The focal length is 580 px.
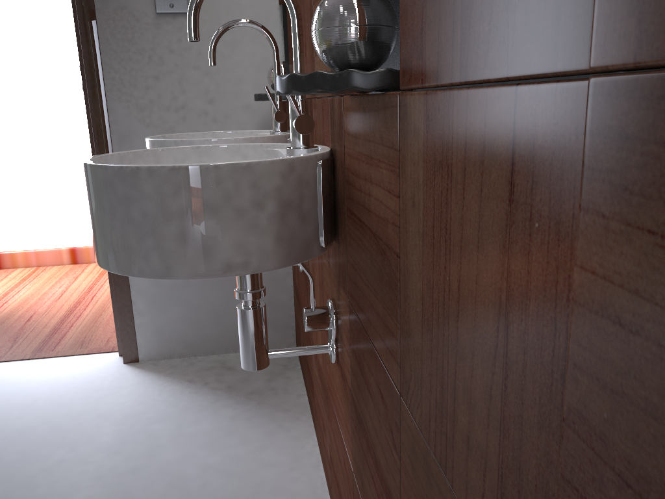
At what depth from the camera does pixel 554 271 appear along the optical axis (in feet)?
0.94

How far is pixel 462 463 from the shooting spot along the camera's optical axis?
1.44 feet

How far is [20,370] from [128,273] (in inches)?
64.2

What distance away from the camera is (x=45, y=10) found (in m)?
3.27

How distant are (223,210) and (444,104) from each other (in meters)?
0.46

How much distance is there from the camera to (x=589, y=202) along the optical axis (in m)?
0.24

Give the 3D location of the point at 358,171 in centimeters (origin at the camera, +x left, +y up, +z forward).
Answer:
(-3, 11, 77)

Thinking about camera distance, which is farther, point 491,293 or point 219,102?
point 219,102

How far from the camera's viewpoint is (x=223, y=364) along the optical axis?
217cm

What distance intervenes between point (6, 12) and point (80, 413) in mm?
2543

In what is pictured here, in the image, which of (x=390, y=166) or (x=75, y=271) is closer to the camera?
(x=390, y=166)

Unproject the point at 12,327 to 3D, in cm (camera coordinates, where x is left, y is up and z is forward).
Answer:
(145, -35, 260)

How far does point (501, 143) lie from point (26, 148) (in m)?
3.69

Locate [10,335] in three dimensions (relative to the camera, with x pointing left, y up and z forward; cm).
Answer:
(140, -37, 250)

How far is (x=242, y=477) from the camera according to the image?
1510 millimetres

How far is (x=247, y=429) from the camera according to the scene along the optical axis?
173 cm

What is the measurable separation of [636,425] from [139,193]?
73 centimetres

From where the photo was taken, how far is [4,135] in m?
3.40

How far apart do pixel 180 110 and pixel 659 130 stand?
1.98 m

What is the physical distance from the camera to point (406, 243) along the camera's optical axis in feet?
1.82

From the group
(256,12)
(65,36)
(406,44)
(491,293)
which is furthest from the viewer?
(65,36)

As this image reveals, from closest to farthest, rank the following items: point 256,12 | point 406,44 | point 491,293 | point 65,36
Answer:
point 491,293 → point 406,44 → point 256,12 → point 65,36

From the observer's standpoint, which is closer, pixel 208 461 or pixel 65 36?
pixel 208 461
